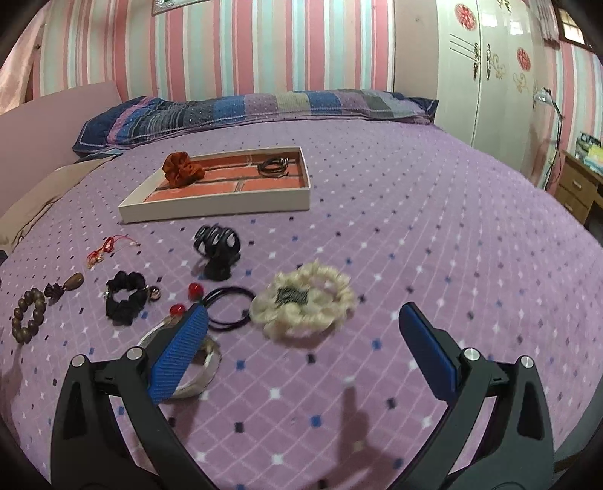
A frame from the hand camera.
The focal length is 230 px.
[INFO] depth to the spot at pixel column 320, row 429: 0.118 m
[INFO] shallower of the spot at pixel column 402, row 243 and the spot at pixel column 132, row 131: The spot at pixel column 402, row 243
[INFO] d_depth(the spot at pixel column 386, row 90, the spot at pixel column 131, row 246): 1.293 m
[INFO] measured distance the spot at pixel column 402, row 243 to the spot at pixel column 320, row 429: 0.231 m
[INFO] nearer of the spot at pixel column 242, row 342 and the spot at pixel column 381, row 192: The spot at pixel column 242, row 342
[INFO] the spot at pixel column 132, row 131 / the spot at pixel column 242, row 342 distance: 1.369 m
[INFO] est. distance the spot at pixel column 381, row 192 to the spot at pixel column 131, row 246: 0.425 m
